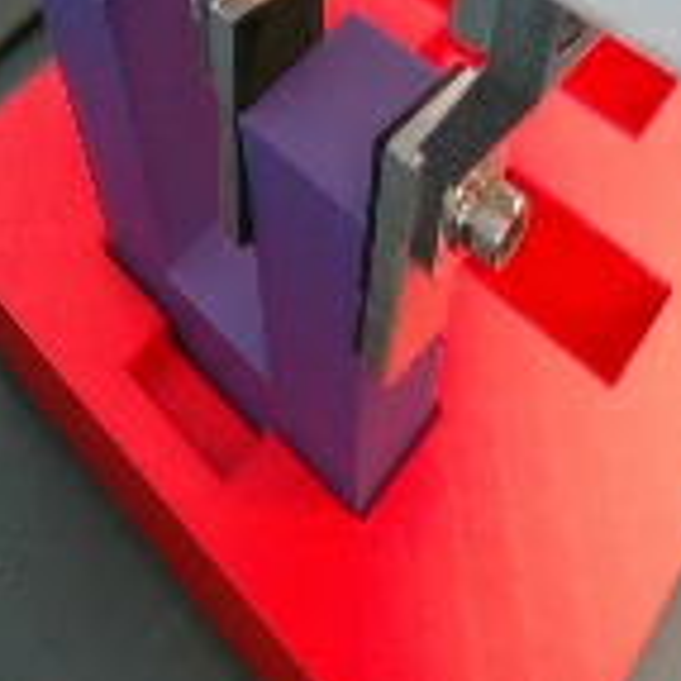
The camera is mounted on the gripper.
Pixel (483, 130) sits 11.2 centimetres from the camera.
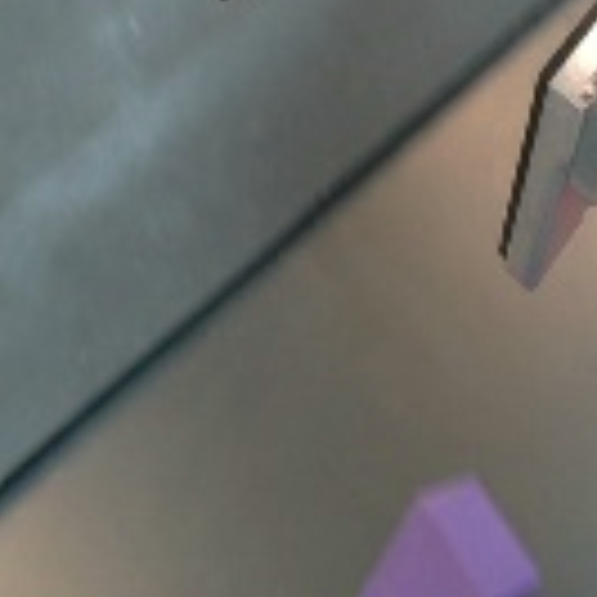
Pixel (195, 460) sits 32.5 centimetres from the camera.
